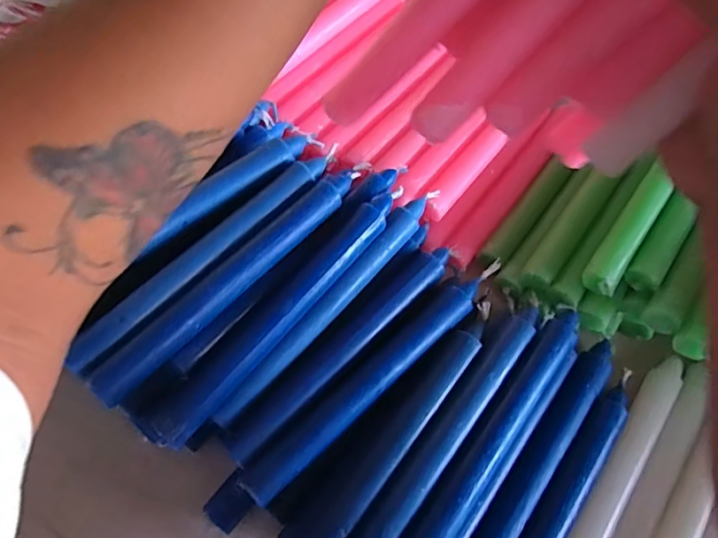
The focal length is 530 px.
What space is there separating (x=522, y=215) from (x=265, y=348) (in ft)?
0.78

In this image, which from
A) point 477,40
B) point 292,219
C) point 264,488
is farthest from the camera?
point 292,219

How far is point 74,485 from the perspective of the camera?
0.32m

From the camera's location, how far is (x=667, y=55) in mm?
212

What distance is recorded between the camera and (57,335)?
0.672 feet

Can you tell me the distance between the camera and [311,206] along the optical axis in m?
0.35

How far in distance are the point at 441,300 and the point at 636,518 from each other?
0.594ft

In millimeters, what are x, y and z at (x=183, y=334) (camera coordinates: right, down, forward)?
(-103, 39, 306)

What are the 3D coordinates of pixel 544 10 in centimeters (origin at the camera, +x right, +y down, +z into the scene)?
(7.5, -10.5, 21.5)

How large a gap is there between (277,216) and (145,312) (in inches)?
3.95

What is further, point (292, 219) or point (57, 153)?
point (292, 219)

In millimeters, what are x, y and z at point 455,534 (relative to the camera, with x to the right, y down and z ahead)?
(56, 154, 307)

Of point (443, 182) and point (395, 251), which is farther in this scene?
point (443, 182)

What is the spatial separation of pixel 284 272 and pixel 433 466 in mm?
150

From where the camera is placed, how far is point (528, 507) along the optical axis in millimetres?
329

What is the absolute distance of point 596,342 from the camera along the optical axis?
39.0 cm

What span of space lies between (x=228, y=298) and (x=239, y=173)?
0.09m

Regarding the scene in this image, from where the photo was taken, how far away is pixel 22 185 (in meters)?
0.17

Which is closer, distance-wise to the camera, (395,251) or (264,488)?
(264,488)

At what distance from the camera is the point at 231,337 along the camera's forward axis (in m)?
0.32

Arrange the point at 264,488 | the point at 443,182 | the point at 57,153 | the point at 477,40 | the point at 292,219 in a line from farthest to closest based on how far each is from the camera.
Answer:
the point at 443,182 > the point at 292,219 > the point at 264,488 > the point at 477,40 > the point at 57,153

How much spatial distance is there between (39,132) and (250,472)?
218mm

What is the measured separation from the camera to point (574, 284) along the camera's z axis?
0.38 metres
